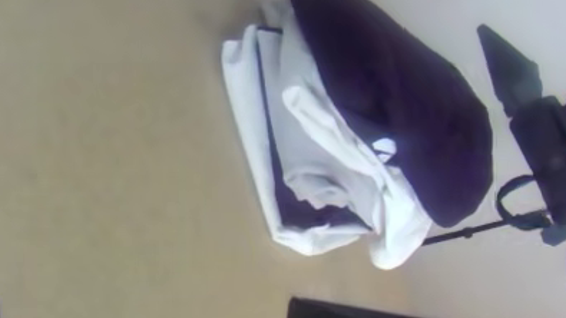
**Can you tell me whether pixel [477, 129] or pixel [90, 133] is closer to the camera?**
Pixel [90, 133].

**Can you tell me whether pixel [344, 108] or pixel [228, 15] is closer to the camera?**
Pixel [344, 108].

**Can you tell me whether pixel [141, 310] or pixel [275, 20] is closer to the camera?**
Pixel [141, 310].

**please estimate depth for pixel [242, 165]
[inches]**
17.5 inches.

